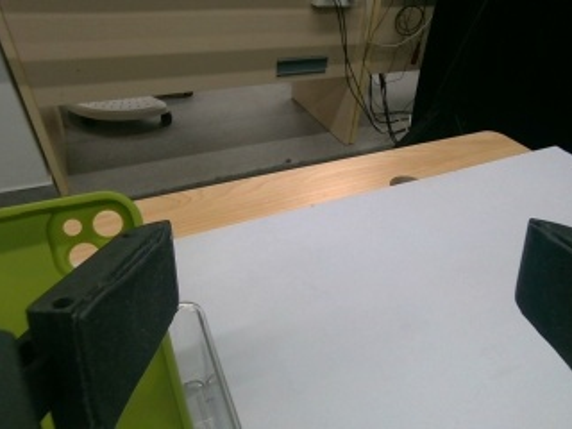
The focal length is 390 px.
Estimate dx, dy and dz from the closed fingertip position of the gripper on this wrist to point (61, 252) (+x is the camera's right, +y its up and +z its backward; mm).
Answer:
(-116, -10, -66)

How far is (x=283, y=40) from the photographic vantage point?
4.519 feet

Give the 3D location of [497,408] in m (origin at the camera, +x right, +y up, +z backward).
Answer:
(0.136, -0.125, -0.241)

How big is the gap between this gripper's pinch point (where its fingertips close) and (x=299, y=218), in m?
0.27

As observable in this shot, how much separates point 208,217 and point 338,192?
0.15m

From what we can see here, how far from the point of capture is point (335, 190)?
0.46 m

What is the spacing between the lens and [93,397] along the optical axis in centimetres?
6.3

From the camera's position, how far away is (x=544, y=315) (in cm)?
8.3

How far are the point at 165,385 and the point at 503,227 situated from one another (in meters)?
0.35

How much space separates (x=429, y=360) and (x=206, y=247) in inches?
7.88

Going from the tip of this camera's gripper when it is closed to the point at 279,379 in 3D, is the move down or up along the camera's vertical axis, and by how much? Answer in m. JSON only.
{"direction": "down", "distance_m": 0.100}

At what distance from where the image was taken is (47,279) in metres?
0.18

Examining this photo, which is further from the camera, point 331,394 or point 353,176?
point 353,176

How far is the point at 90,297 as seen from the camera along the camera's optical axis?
63 mm

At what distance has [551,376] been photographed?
0.26 metres

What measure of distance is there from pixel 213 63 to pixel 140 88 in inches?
10.10

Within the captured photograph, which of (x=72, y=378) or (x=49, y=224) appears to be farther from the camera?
(x=49, y=224)

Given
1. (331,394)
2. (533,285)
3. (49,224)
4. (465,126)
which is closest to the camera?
(533,285)

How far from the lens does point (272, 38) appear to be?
1361 mm

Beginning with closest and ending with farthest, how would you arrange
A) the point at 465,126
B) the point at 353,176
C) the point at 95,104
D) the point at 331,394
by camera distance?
1. the point at 331,394
2. the point at 353,176
3. the point at 465,126
4. the point at 95,104

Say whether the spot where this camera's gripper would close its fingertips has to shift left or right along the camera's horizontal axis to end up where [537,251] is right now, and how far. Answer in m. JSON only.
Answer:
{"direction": "right", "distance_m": 0.042}

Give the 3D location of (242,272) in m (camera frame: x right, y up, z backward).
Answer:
(-0.036, -0.048, -0.322)

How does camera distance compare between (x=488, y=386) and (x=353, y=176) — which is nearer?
(x=488, y=386)

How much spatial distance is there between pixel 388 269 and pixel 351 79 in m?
1.41

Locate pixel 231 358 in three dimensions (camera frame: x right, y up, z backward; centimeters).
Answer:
(-3.6, -9.7, -26.2)

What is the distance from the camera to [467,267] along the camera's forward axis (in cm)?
33.8

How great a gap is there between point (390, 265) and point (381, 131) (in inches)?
63.87
